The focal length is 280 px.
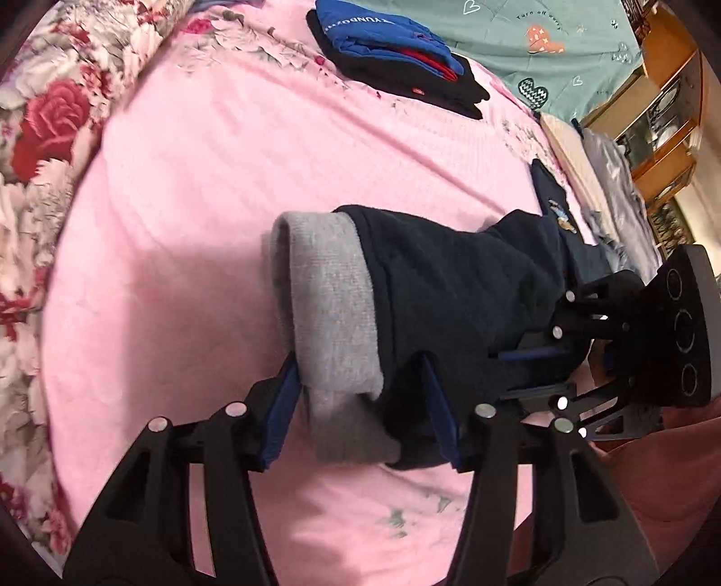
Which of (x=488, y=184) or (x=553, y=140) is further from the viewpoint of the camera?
(x=553, y=140)

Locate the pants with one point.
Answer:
[450,288]

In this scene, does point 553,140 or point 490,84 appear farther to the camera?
point 553,140

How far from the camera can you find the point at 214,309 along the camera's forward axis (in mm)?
130

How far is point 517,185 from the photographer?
0.36 meters

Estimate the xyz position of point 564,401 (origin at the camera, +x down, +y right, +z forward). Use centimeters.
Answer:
(6.9, 12.2, 12.2)

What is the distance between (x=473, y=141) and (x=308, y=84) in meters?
0.25

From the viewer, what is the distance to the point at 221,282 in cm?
13.7

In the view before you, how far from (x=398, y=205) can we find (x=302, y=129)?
4.20 inches

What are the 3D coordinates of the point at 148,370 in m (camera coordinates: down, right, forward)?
(0.041, -0.103, 0.102)

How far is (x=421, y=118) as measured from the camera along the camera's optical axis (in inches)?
11.83

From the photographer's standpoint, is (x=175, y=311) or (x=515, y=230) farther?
(x=515, y=230)

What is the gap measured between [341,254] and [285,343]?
0.05m

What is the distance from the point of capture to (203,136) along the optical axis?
164 millimetres

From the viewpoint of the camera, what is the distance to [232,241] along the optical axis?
0.15 meters

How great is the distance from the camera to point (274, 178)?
0.586 ft

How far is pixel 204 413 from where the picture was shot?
0.11 metres

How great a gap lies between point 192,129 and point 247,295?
0.482ft
